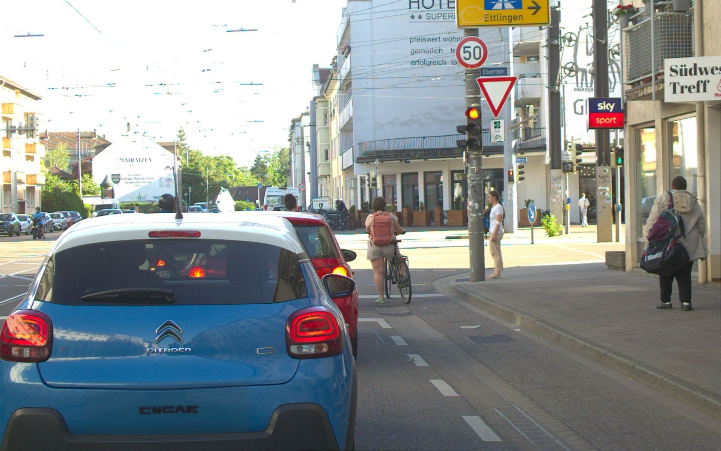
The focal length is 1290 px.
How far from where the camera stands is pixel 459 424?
29.7 feet

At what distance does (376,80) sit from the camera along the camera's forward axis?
74.0m

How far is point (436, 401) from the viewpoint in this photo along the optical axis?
10.1 metres

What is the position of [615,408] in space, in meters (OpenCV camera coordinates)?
(1.91, 1.38, 9.55)

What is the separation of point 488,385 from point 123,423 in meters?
6.17

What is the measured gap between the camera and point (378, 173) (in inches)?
3071

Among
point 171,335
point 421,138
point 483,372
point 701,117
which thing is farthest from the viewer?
point 421,138

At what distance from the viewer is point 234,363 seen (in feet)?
18.4

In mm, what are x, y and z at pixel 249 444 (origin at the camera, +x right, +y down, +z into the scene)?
(-459, 935, 5429)

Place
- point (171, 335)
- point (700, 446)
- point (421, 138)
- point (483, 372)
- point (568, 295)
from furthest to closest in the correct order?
point (421, 138) → point (568, 295) → point (483, 372) → point (700, 446) → point (171, 335)

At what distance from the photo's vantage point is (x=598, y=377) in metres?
11.2

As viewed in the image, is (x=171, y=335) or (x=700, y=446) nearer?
(x=171, y=335)

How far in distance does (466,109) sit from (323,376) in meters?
69.2

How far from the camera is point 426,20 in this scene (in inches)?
2910

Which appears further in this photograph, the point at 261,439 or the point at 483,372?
the point at 483,372

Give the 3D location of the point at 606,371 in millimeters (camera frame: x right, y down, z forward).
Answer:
(2238, 1347, 11611)

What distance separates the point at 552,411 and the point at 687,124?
1464 centimetres

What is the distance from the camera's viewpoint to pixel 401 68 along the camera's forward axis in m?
73.9

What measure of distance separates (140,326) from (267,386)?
61 centimetres

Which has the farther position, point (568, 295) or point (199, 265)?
point (568, 295)

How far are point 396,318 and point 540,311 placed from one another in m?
2.32

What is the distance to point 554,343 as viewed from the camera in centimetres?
1394

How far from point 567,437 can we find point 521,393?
1945mm
